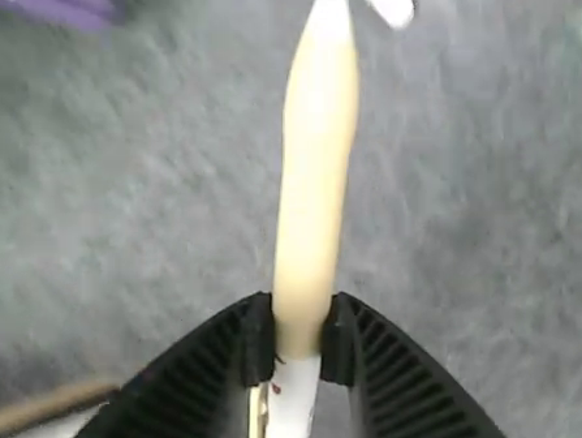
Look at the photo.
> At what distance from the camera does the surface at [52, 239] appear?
24 cm
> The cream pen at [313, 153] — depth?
11 cm
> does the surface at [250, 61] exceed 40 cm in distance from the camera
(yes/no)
no
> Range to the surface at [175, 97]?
23 cm
